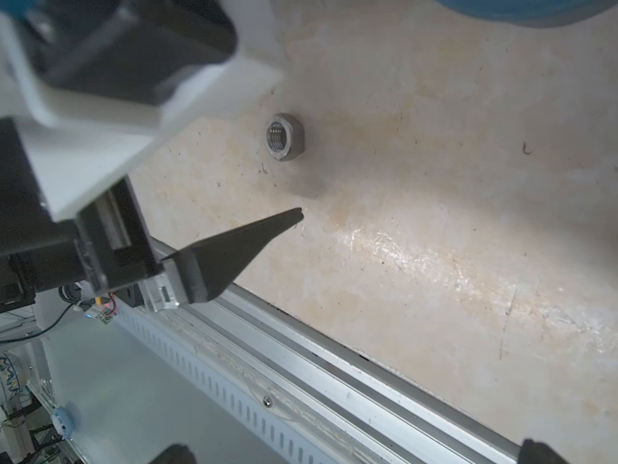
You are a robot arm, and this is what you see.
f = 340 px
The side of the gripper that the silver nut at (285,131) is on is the left.
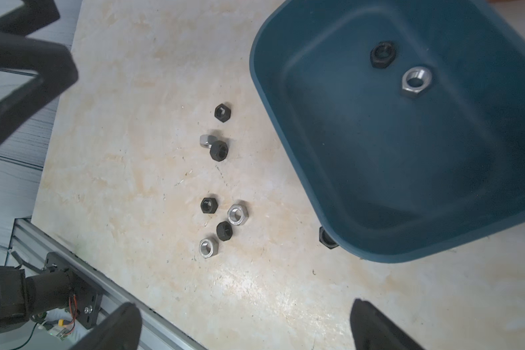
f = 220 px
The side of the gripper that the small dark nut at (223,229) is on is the left.
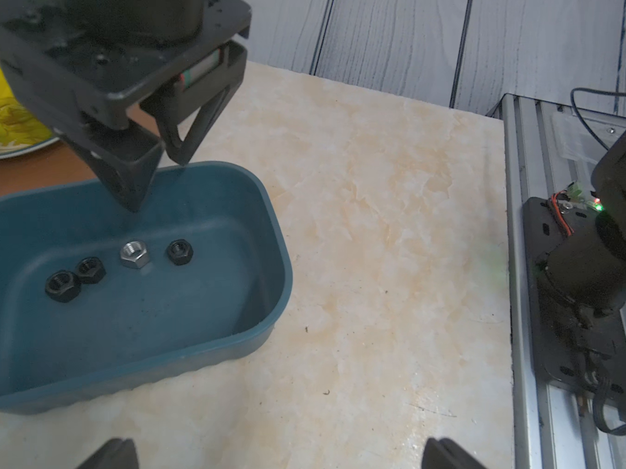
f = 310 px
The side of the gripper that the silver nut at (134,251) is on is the left.
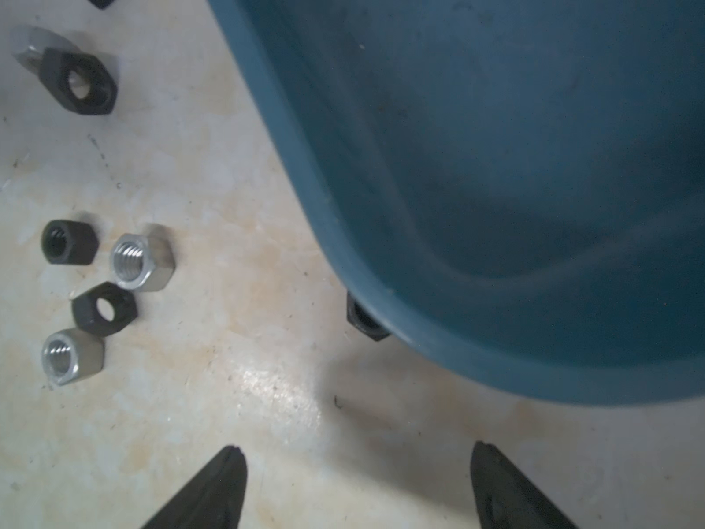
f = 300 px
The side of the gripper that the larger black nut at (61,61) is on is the left.
